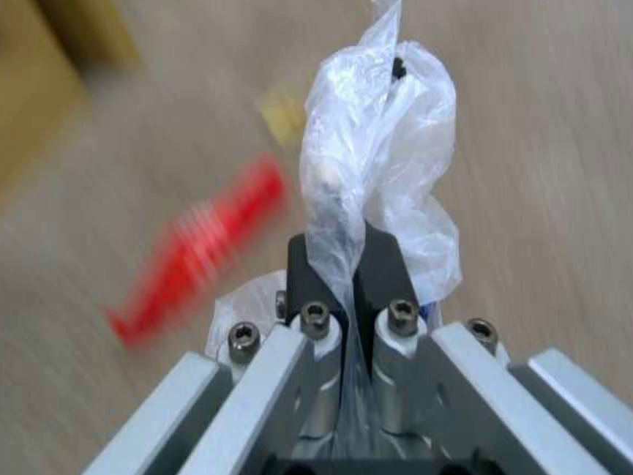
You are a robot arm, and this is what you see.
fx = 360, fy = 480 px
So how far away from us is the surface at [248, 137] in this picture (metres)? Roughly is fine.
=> 0.55 m
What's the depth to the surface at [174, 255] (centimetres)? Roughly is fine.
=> 42 cm
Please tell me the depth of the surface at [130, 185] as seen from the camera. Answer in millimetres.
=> 529 mm
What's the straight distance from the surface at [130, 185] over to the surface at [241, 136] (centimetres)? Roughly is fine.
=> 18 cm
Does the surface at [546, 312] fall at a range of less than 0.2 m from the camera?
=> no
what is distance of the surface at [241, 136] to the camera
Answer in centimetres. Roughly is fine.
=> 56 cm
